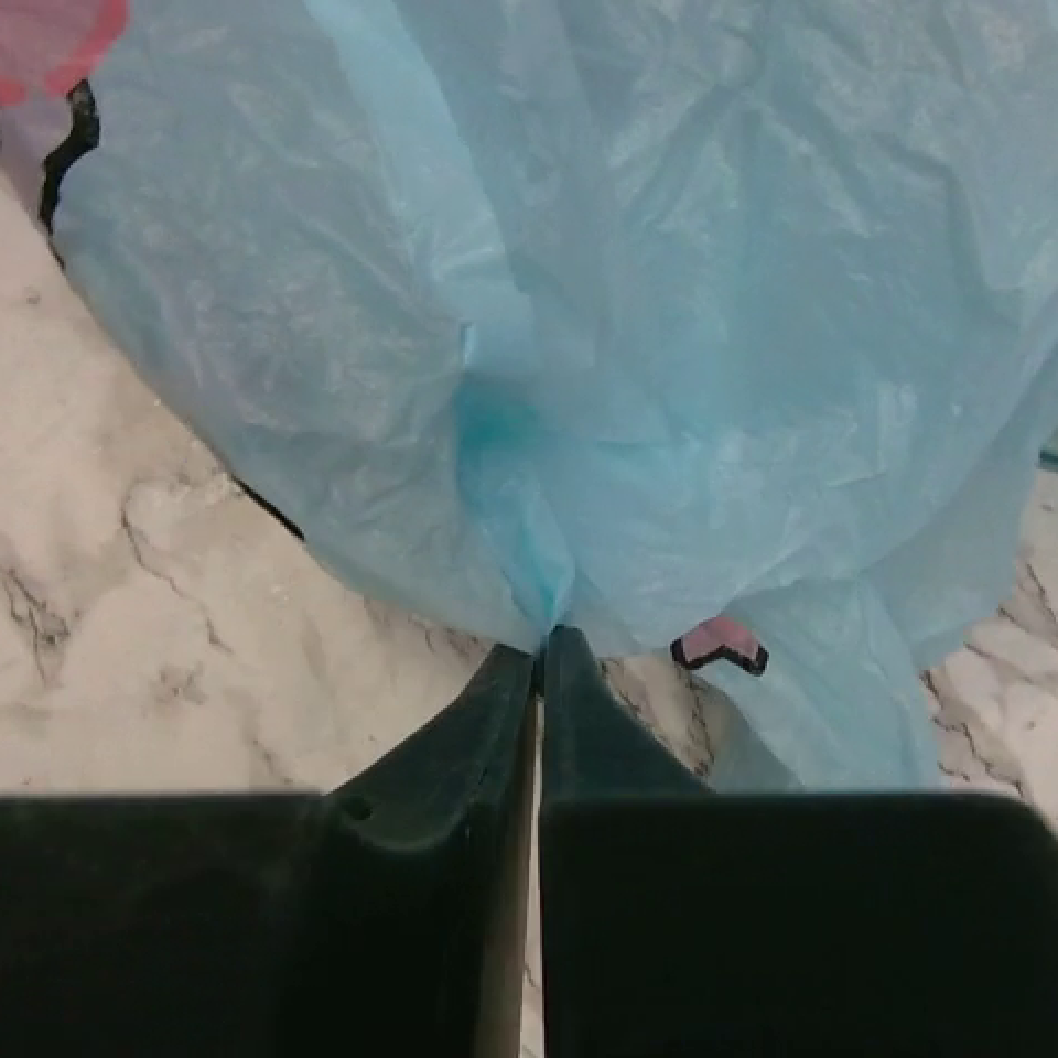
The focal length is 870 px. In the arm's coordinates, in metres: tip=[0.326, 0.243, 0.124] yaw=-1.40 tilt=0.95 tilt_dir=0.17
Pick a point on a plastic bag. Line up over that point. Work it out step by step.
Plastic bag: at (366, 192)
Spot straight below the gripper: (559, 630)
Offset right in the picture ≈ -0.024 m
Offset up in the picture ≈ 0.066 m
Picture right, in the arm's axes = (cos(yaw), sin(yaw)) = (cos(-1.40), sin(-1.40)) = (0.170, -0.985)
Picture up, in the arm's axes = (-sin(yaw), cos(yaw)) = (0.985, 0.170)
Move = offset right · picture right + offset up · picture up = -0.024 · (0.170, -0.985) + 0.066 · (0.985, 0.170) = (0.061, 0.035) m
New position = tip + move = (0.326, 0.243) + (0.061, 0.035) = (0.387, 0.278) m
Distance to move = √(0.061² + 0.035²) = 0.070 m
Lined up already (within 0.02 m)? 0.070 ≥ 0.02, so no
